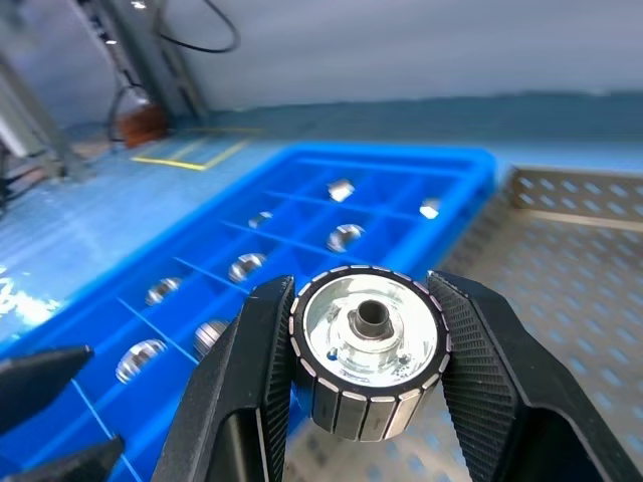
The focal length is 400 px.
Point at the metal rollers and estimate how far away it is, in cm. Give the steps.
Position in the image: (371, 346)
Edges: (357, 268), (388, 438)
Size in pixels = sqrt((388 - 357)**2 + (438 - 268)**2) = 173 px
Actual size ~ 3.6 cm
Depth = focal length * actual size / size in pixels = 400 * 3.6 / 173 = 8.3 cm
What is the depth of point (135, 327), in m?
0.298
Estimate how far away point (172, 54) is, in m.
0.896
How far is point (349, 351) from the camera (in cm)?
7.7
